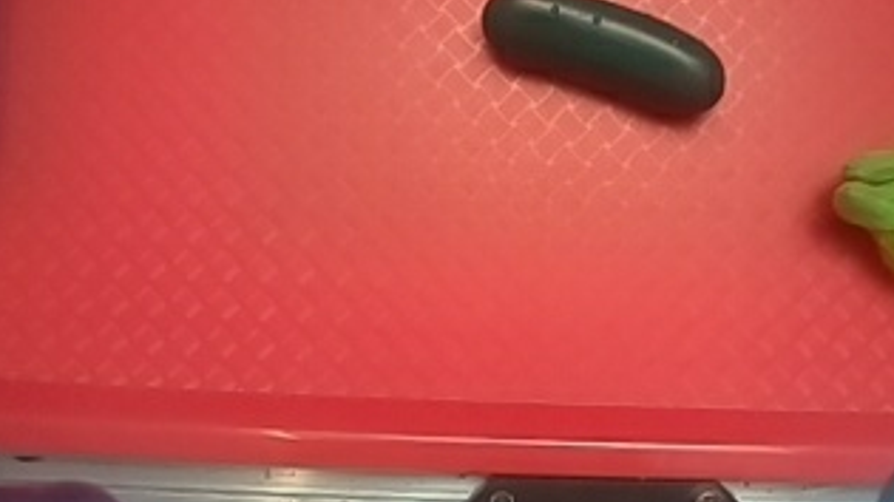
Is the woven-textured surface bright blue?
No, the woven-textured surface is red.
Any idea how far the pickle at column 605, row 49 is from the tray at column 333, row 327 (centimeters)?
12.1cm.
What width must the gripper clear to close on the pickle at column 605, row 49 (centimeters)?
2.9cm.
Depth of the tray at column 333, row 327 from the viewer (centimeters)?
29.5cm.
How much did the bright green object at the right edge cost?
I can't tell its price from the photo.
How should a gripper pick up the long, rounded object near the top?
Close the jaws gently across its narrow width near the middle, so it stays balanced and doesn't roll away.
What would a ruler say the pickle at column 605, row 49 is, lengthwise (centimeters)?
7.6cm.
